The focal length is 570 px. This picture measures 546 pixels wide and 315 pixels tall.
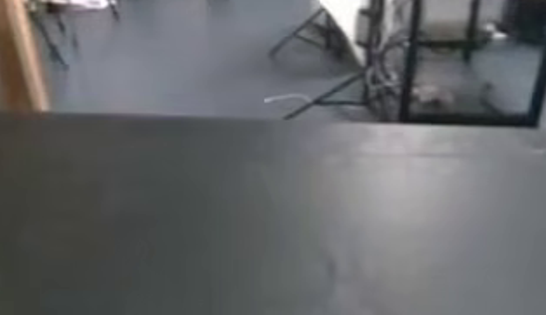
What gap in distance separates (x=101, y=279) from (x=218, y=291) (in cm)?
8.3

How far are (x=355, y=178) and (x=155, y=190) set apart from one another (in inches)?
6.87

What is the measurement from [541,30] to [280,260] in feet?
12.303

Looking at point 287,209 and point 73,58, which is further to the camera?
point 73,58

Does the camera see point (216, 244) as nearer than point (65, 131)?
Yes

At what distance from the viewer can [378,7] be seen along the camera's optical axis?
7.494 feet

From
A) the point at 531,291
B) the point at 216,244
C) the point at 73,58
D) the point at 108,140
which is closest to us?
the point at 531,291

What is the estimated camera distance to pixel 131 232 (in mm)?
434

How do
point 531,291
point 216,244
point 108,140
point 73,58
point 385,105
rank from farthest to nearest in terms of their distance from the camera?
point 73,58 → point 385,105 → point 108,140 → point 216,244 → point 531,291

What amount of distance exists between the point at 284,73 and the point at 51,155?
2.657 m

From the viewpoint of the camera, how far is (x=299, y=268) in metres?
0.397

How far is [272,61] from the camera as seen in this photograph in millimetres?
3347

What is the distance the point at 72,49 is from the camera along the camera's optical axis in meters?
3.745

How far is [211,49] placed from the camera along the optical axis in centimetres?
360.4

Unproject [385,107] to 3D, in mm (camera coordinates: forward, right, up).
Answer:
(2615, 485, 217)

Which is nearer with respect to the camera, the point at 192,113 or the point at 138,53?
the point at 192,113

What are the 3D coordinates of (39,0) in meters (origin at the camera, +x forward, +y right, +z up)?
(4.329, -1.812, 1.208)

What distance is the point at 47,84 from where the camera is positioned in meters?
3.135

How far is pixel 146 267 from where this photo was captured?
1.302 ft

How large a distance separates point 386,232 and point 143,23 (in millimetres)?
4127

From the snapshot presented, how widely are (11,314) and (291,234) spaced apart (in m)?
0.206

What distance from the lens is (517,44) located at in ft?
11.621

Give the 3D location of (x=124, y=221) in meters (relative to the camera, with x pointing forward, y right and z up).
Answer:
(0.446, -0.120, -0.052)
